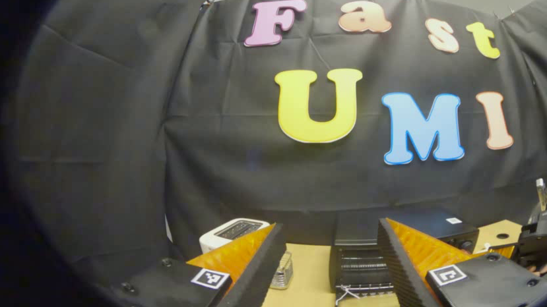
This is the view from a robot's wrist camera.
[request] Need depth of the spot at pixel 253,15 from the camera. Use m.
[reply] 0.914 metres
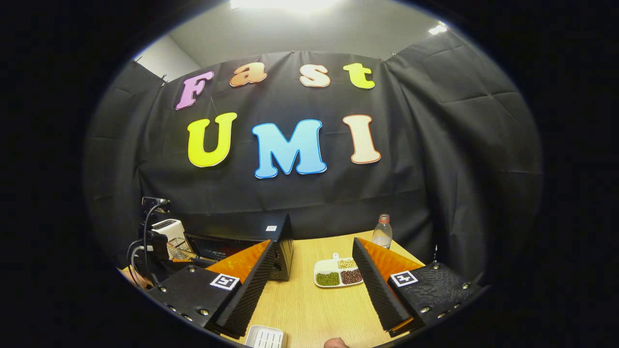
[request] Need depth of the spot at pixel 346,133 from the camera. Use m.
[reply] 0.732 metres
